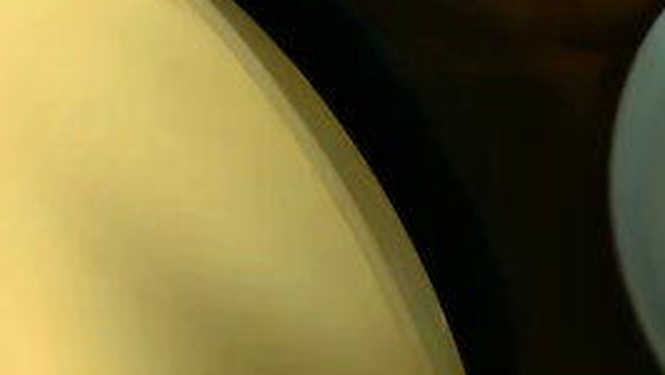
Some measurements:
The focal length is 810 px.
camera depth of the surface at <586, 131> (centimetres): 24.0
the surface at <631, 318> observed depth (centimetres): 22.2
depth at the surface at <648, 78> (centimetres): 22.9
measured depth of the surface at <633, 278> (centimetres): 21.2
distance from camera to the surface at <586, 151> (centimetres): 23.8
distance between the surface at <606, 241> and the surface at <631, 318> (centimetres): 2.4
